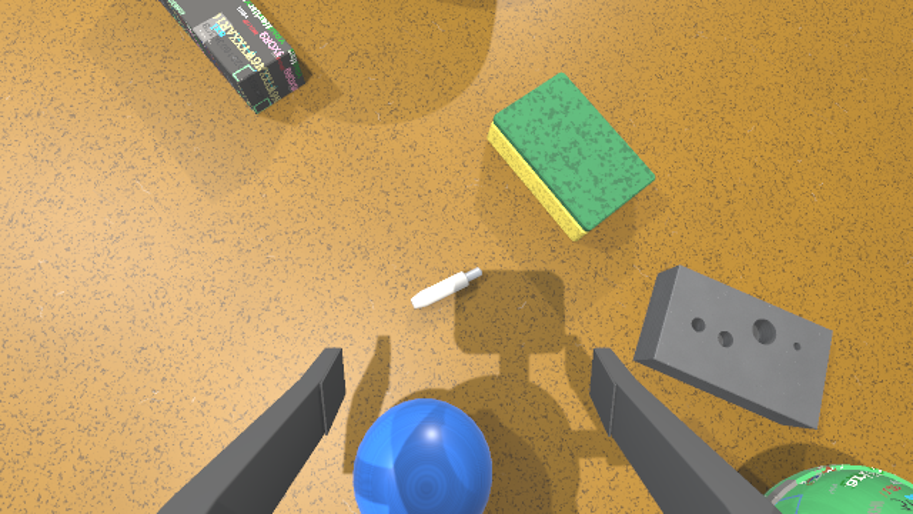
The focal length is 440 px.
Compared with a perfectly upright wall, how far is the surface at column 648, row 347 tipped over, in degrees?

around 0 degrees

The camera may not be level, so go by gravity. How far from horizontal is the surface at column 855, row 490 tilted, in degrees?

around 47 degrees

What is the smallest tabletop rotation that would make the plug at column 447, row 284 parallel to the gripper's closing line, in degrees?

around 28 degrees

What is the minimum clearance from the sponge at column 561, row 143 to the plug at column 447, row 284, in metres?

around 0.06 m

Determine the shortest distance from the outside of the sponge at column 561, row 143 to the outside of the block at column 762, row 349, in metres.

around 0.05 m

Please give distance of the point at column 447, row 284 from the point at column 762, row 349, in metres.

around 0.19 m

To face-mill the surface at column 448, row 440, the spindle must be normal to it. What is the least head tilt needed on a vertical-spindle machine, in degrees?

around 37 degrees

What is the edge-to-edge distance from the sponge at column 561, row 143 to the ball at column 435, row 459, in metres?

around 0.13 m

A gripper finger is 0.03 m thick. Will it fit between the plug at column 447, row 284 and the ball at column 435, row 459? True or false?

true

